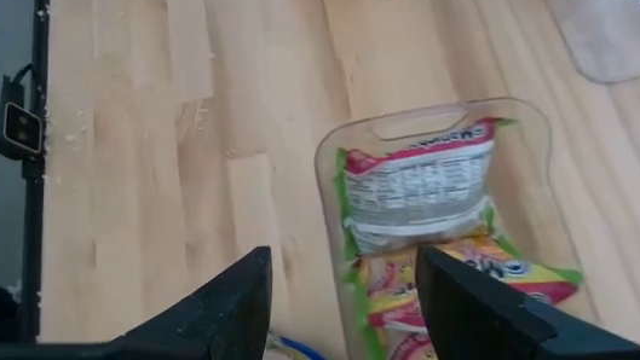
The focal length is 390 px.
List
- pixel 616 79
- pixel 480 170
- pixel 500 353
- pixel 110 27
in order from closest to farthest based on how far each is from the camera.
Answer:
1. pixel 500 353
2. pixel 480 170
3. pixel 616 79
4. pixel 110 27

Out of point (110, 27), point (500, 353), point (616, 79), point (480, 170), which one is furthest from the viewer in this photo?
point (110, 27)

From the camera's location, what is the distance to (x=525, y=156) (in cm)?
39.0

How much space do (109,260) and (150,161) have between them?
109 millimetres

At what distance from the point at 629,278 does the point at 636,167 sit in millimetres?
109

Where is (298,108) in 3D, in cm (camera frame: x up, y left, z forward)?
(7.6, 2.3, 42.2)

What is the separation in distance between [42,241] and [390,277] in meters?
0.353

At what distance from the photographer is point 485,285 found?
79 millimetres

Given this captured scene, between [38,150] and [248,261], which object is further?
[38,150]

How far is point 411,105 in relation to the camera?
41.4 cm

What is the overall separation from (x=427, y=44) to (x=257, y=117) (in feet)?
0.668

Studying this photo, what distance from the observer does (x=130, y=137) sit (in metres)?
0.424

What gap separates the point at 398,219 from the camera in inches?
12.39

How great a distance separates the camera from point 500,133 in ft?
1.309

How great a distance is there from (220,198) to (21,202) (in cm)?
21.9

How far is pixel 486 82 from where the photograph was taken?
16.43 inches

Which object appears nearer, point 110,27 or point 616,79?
point 616,79

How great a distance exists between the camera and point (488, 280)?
8.2cm

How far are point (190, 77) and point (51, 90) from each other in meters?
0.168

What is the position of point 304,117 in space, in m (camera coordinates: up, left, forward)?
(0.065, 0.017, 0.418)

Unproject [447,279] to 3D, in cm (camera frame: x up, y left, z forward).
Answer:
(-2.2, -2.8, 8.6)

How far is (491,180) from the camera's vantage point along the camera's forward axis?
1.258ft

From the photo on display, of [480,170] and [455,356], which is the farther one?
[480,170]
